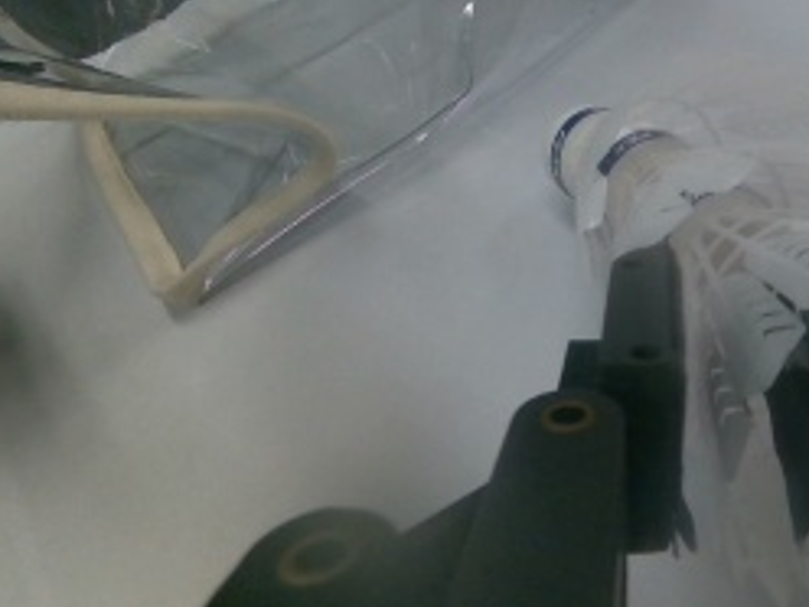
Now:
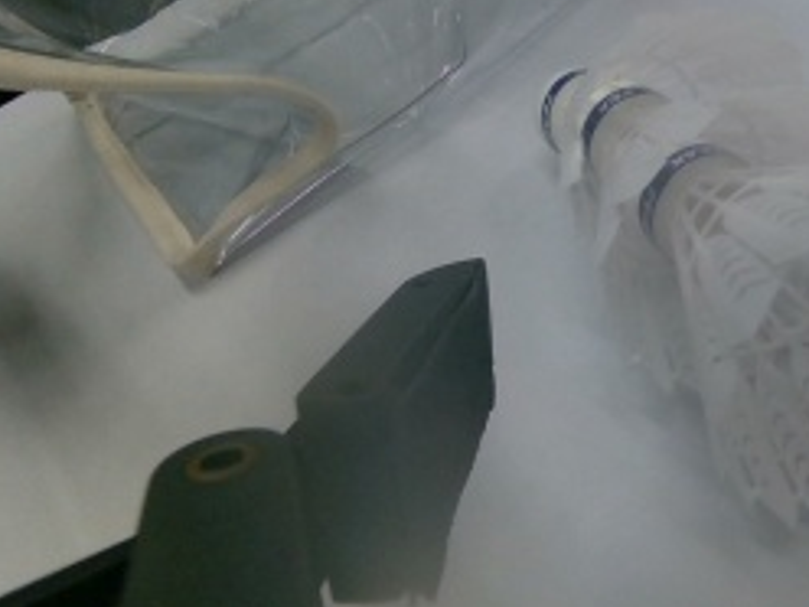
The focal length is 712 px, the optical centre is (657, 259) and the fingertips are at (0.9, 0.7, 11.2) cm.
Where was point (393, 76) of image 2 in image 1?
[395, 101]
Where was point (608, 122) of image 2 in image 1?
[625, 163]
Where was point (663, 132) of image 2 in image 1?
[685, 180]
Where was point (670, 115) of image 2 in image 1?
[692, 163]
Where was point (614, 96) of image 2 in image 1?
[632, 137]
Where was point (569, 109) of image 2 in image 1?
[584, 148]
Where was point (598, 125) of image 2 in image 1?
[614, 166]
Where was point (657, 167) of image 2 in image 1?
[678, 216]
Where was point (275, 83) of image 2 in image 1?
[271, 109]
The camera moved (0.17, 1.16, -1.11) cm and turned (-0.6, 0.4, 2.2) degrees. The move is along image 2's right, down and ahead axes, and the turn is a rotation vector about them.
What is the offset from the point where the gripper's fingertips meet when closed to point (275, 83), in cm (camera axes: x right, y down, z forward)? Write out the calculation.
Match in image 1: (271, 109)
Lens distortion: small
With the camera's turn undone = (271, 109) rotated by (0.6, -0.4, -2.2) degrees = (258, 116)
Shift in y = 116 - 83 = 33 px
Pixels from centre = 116 - 259 = -143 px
Depth = (focal length * move down - pixels from centre * move ahead) / shift = (712 * 1.16 - (-143) * (-1.11)) / 33 = (825.92 - 158.73) / 33 = 667.19 / 33 = 20.2 cm
Right of the camera: about -11.0 cm
Down from the camera: about -5.1 cm
From the fingertips = (right, down, depth) - fingertips = (-11.0, -5.1, 20.2) - (0.9, 0.7, 11.2) = (-11.9, -5.8, 9.0) cm
Between the fingers? no
